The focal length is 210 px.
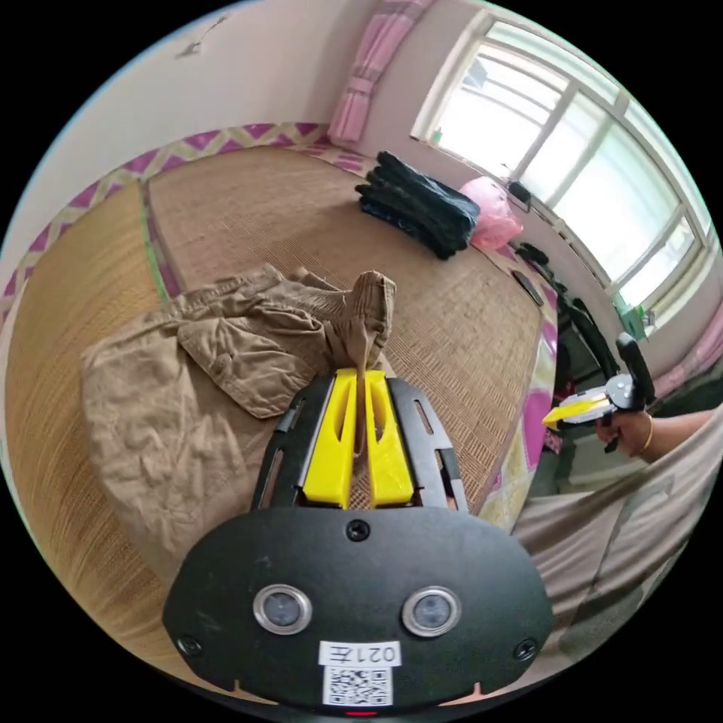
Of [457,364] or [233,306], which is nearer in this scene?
[233,306]

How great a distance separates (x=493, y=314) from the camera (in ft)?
1.680

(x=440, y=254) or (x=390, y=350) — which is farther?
(x=440, y=254)

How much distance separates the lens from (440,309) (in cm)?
44.5

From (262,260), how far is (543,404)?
0.737 m

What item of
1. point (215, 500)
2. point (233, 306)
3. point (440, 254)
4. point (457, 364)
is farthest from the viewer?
point (440, 254)

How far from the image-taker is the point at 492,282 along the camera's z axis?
1.952ft

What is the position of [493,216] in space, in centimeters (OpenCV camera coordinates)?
(52.9, -61.3, 63.4)

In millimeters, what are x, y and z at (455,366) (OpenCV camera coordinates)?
(178, -3, 389)

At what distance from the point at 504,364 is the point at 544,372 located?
0.196 m

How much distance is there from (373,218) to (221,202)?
485 millimetres

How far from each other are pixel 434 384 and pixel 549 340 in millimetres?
595

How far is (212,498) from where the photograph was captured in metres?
0.181

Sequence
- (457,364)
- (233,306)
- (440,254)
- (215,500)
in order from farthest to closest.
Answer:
(440,254), (457,364), (233,306), (215,500)

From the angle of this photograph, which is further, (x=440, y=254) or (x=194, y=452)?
(x=440, y=254)

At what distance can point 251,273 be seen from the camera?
34.1 cm

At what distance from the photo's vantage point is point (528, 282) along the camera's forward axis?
738 mm

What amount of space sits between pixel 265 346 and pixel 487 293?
0.608m

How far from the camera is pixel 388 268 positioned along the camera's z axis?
0.455 metres

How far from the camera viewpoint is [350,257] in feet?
1.439

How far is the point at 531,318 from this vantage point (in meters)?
0.590

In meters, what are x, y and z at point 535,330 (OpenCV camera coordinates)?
(0.569, -0.122, 0.562)

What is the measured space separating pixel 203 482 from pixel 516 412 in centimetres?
55.8
